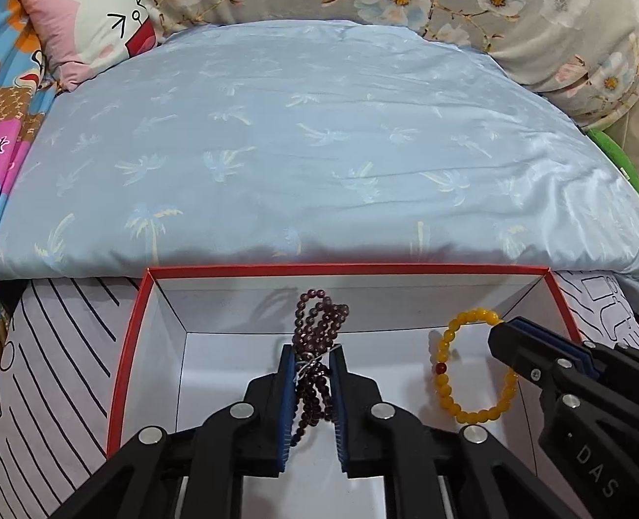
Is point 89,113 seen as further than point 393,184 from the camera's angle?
Yes

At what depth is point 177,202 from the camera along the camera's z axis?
0.628ft

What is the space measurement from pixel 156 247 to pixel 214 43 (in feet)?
2.016

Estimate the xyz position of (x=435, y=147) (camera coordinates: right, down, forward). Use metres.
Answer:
(0.119, -0.116, 0.280)

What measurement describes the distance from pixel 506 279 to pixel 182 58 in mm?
621

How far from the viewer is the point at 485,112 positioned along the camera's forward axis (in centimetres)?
40.0

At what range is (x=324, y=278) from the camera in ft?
0.459

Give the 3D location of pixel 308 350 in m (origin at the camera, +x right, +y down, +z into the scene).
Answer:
(-0.004, 0.036, 0.115)

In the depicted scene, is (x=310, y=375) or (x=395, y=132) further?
(x=395, y=132)

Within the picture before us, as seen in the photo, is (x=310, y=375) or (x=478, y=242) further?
(x=478, y=242)

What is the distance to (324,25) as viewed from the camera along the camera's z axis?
2.076ft

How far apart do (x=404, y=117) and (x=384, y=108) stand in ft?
0.092

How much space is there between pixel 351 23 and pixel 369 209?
2.542 feet

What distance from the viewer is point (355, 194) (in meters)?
0.215

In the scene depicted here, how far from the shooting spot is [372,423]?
0.071 m

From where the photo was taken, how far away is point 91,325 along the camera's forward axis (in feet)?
0.530

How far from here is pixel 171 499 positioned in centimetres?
5.1

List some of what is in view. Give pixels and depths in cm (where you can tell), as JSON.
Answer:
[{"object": "dark maroon bead strand", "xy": [318, 319]}, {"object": "red-rimmed white cardboard box", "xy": [129, 348], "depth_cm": 10.3}]
